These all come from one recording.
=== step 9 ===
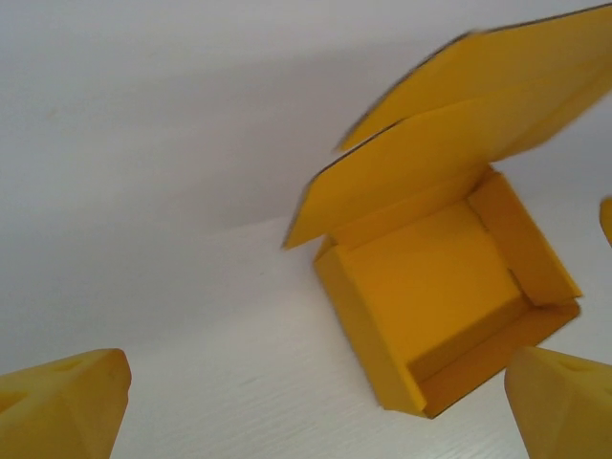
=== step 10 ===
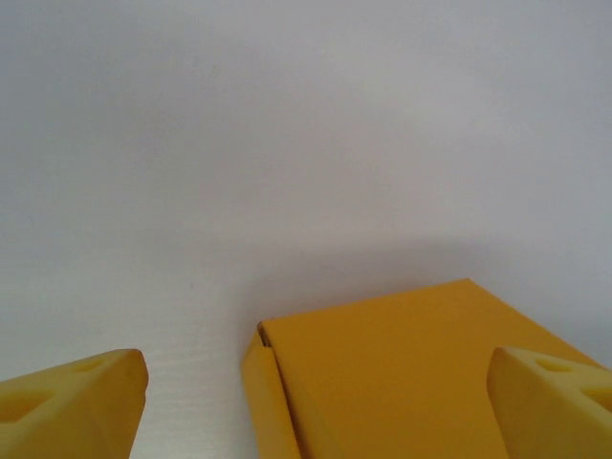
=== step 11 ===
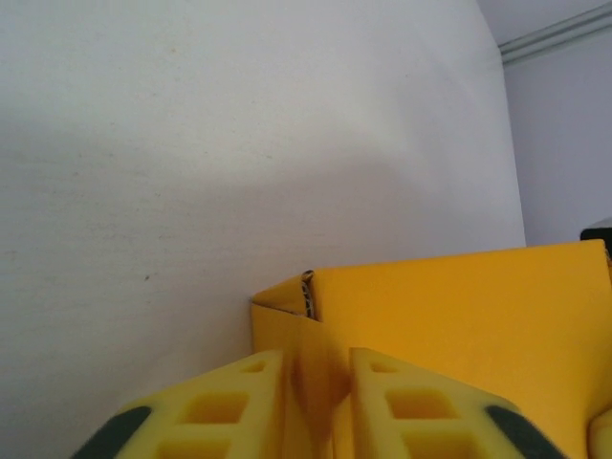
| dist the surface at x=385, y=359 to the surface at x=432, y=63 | 319 millimetres |
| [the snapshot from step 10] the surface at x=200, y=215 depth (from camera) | 195 millimetres |
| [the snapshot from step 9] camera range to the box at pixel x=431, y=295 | 265 millimetres |
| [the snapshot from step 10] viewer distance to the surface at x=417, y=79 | 274 millimetres |
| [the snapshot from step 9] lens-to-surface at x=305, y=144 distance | 286 millimetres |
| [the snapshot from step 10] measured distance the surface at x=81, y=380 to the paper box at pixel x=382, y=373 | 118 millimetres |
